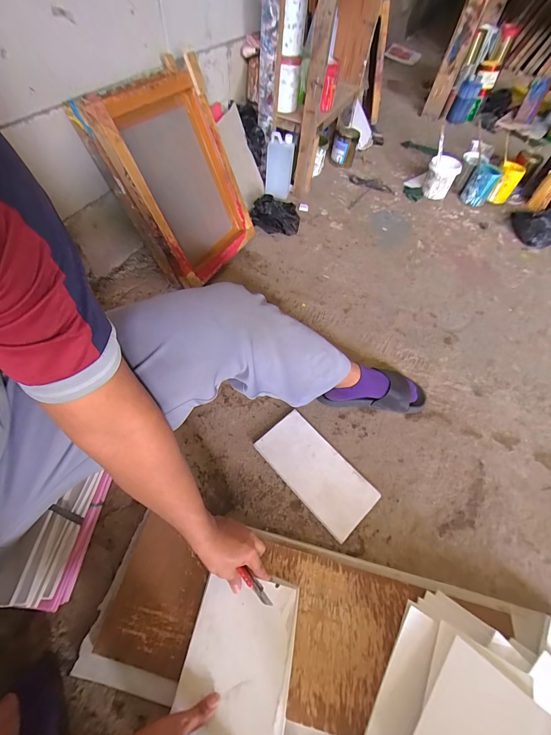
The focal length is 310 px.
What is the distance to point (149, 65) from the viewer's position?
776 mm

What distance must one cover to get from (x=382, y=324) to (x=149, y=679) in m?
0.93

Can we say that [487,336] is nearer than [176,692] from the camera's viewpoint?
No

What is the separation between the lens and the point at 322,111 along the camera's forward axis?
1.15 metres

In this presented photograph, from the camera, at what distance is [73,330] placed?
0.27 m

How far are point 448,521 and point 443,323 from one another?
56.9 centimetres

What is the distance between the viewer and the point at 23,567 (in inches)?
19.00

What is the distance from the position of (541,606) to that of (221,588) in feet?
1.99

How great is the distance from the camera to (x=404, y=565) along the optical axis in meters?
0.62

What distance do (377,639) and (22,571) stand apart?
587mm

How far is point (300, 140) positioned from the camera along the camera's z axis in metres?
1.08

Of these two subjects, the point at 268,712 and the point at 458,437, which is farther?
the point at 458,437

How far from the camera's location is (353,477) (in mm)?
693

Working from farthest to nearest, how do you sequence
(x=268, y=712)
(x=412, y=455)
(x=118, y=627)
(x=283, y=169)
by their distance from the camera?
(x=283, y=169) > (x=412, y=455) > (x=118, y=627) > (x=268, y=712)

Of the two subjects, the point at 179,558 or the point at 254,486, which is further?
the point at 254,486

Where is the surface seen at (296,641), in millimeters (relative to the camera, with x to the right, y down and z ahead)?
(35, 466, 532)

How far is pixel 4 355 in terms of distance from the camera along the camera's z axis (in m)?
0.25

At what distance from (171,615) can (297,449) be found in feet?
1.23

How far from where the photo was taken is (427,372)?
0.87 meters

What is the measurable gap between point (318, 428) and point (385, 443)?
164mm

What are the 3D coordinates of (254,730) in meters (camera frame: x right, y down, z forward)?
(-0.030, 0.525, 0.452)

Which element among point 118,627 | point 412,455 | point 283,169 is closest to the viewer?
point 118,627

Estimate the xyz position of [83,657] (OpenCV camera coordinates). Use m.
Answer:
(-0.308, 0.465, 0.501)
